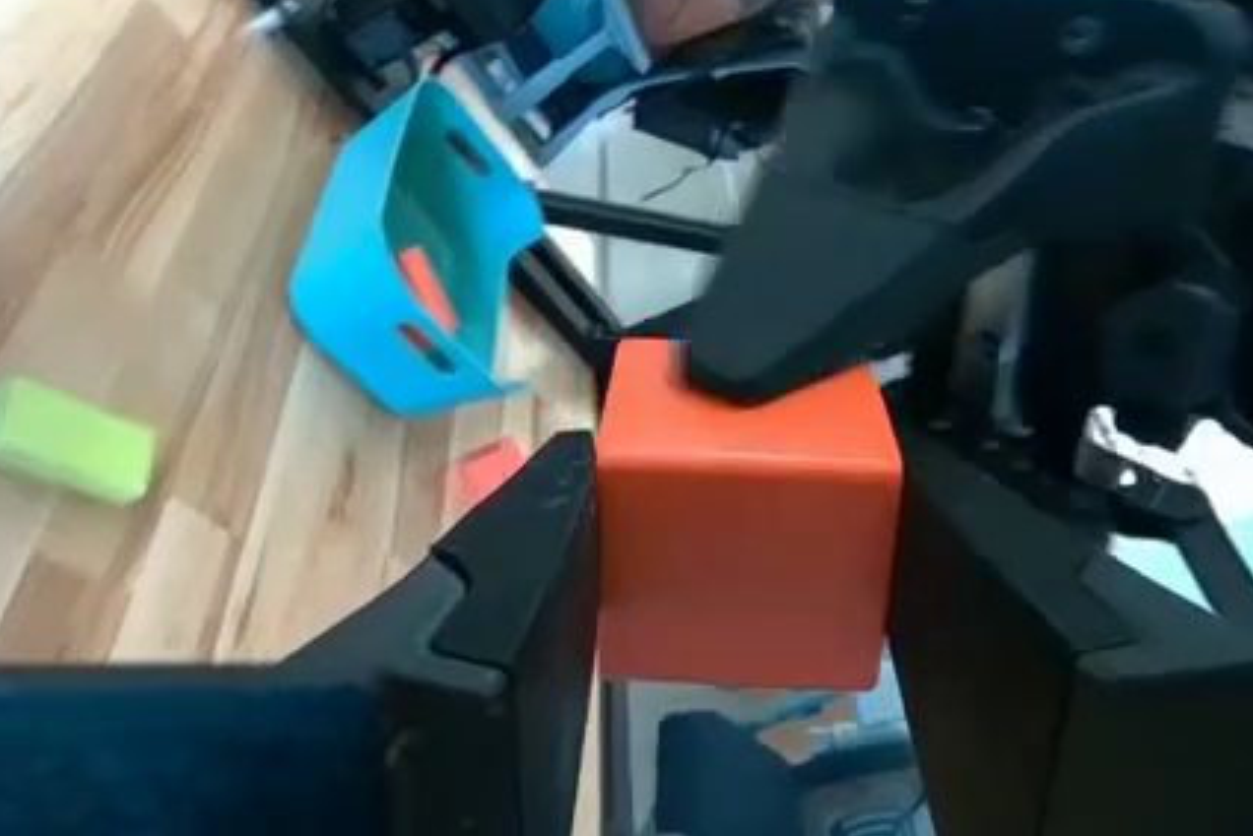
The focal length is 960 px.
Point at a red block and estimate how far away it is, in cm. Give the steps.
Location: (746, 512)
Endpoints: (733, 687), (753, 404)
Size in pixels = √((753 - 733)² + (687 - 404)²) = 284 px
Physical size ≈ 2.9 cm
Distance = focal length · physical size / size in pixels = 960 · 2.9 / 284 = 9.8 cm
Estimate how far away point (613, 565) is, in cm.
9.3
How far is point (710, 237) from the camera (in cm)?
79.2
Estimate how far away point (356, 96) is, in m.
0.665
